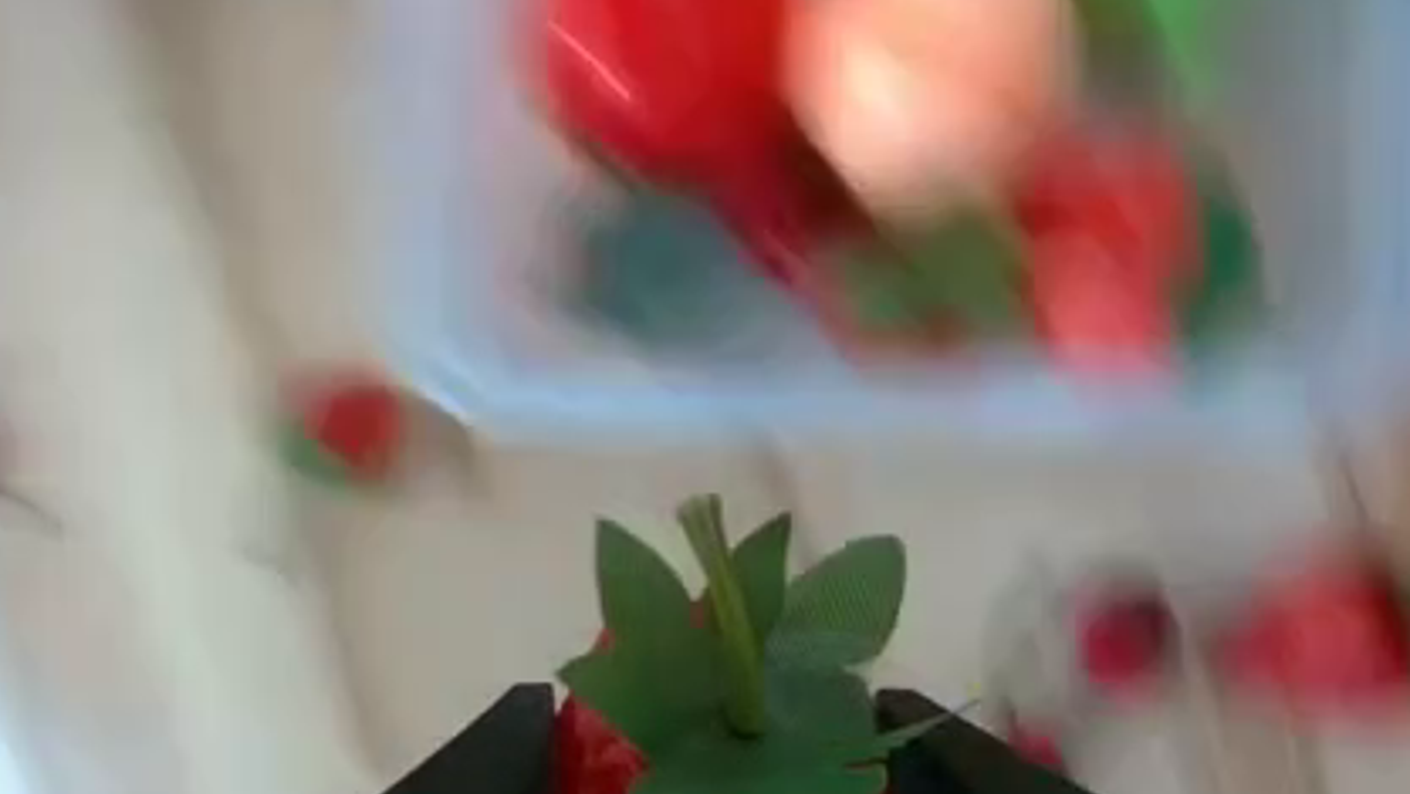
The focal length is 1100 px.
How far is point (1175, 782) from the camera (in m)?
0.222
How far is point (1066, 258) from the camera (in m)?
0.192
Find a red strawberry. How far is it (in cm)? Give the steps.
Pixel: (1320, 650)
Edge pixels: (1320, 562), (1320, 711)
Size in pixels = 711 - 562 = 149 px
Real size: about 2.7 cm
Depth = focal length * real size / size in pixels = 1100 * 2.7 / 149 = 19.9 cm
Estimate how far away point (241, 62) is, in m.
0.281
